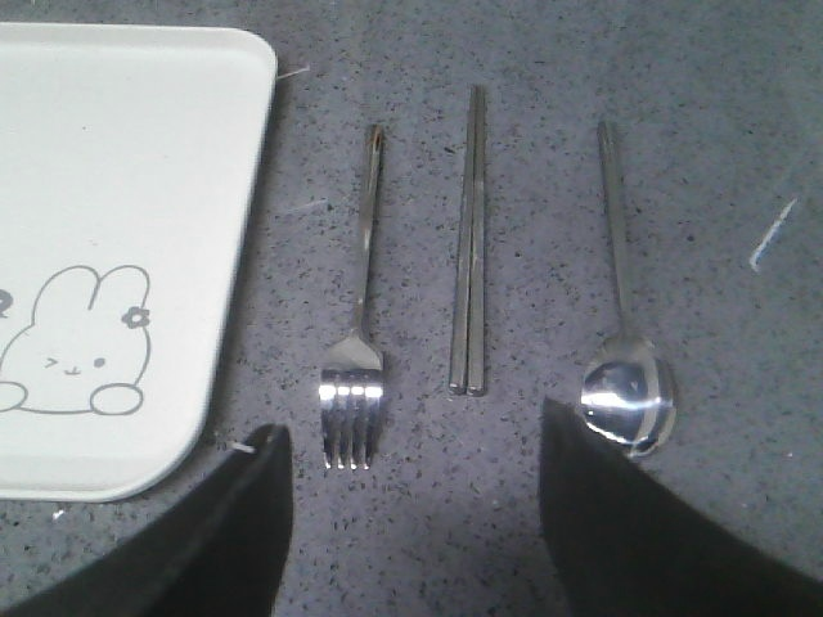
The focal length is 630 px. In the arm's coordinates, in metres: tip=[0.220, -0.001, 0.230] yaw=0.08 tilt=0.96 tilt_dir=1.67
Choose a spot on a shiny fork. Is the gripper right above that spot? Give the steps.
Shiny fork: at (361, 334)
Going straight down, the gripper lands at: (436, 590)
Gap right in the image ≈ -0.028 m
Gap up in the image ≈ 0.099 m
Image right, in the arm's axes = (cos(yaw), sin(yaw)) = (cos(0.08), sin(0.08)) = (0.997, 0.080)
Image up, in the arm's axes = (-sin(yaw), cos(yaw)) = (-0.080, 0.997)
Move = gap right × image right + gap up × image up = -0.028 × (0.997, 0.080) + 0.099 × (-0.080, 0.997) = (-0.036, 0.096) m
Goal = tip + move = (0.220, -0.001) + (-0.036, 0.096) = (0.184, 0.095) m
Distance to move = √((-0.036)² + 0.096²) = 0.103 m
Lined up (within 0.02 m)? 0.103 ≥ 0.02, so no
